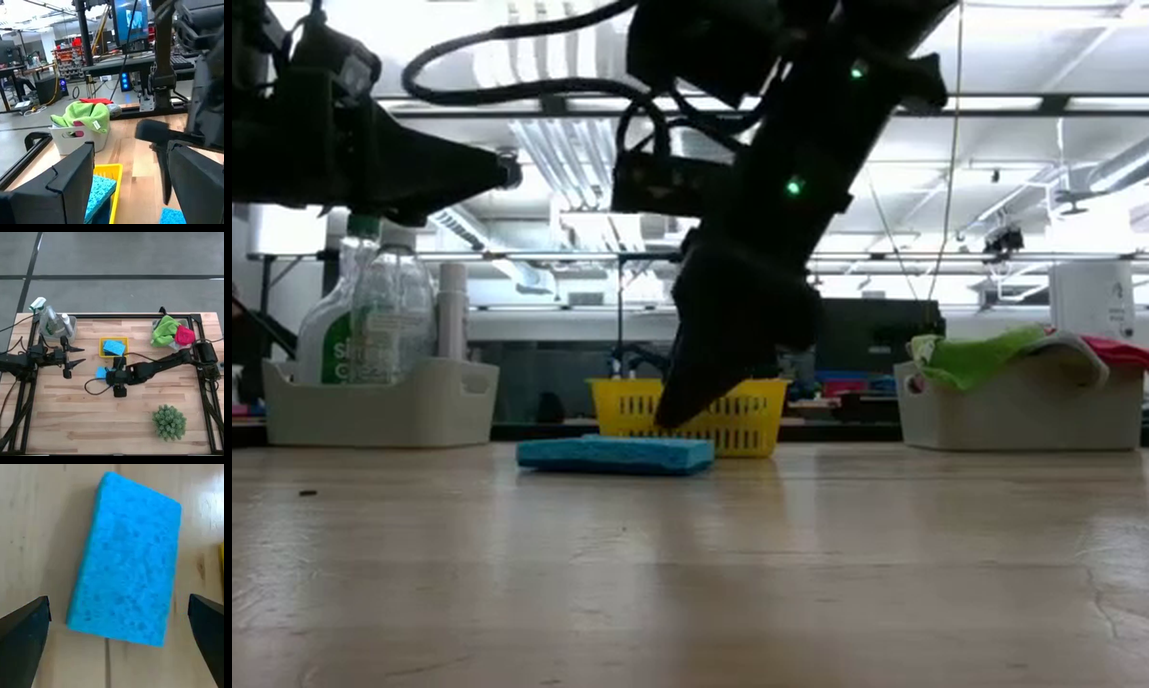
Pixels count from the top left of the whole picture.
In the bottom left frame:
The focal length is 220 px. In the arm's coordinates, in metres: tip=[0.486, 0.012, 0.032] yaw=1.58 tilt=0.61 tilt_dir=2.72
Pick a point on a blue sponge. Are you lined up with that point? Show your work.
Blue sponge: at (123, 562)
Going straight down, the gripper lands at: (109, 608)
Offset right in the image ≈ 0.008 m
Offset up in the image ≈ 0.028 m
Image right, in the arm's axes = (cos(yaw), sin(yaw)) = (cos(1.58), sin(1.58)) = (-0.009, 1.000)
Image up, in the arm's axes = (-sin(yaw), cos(yaw)) = (-1.000, -0.009)
Move = offset right · image right + offset up · image up = 0.008 · (-0.009, 1.000) + 0.028 · (-1.000, -0.009) = (-0.028, 0.008) m
New position = tip + move = (0.486, 0.012) + (-0.028, 0.008) = (0.458, 0.020) m
Distance to move = √((-0.028)² + 0.008²) = 0.029 m
Lined up (within 0.02 m)? 0.029 ≥ 0.02, so no
